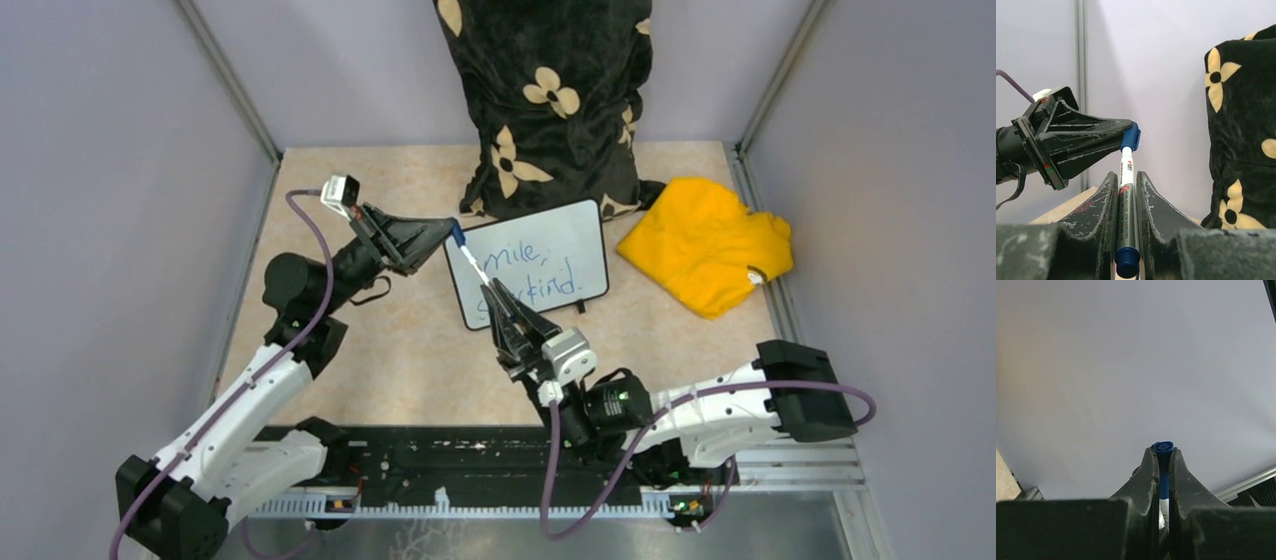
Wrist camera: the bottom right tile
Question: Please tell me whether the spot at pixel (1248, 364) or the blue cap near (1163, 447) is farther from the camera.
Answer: The spot at pixel (1248, 364)

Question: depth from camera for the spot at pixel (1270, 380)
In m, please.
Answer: Approx. 0.812m

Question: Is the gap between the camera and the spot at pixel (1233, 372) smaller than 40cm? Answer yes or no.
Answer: No

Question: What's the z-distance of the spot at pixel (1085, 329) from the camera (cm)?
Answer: Approx. 76.1cm

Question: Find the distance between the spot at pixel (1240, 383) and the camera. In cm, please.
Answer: Approx. 81.0cm

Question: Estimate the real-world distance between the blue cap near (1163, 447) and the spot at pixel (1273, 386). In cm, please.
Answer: Approx. 82.7cm

